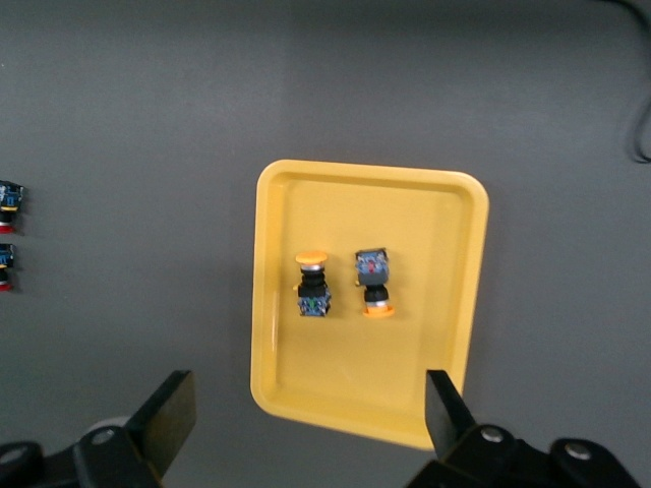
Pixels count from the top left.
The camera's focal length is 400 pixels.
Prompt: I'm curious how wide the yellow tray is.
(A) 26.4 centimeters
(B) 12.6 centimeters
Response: A

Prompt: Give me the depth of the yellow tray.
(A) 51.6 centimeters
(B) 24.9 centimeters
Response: A

